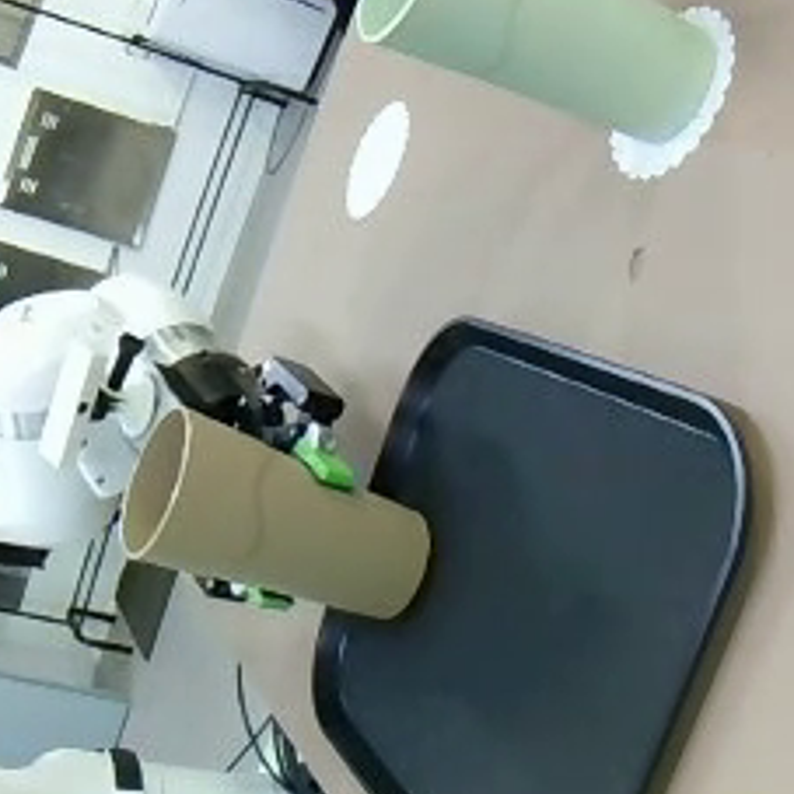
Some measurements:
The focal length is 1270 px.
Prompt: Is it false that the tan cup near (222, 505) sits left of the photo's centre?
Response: No

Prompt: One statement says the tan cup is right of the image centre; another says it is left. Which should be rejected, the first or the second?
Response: The first

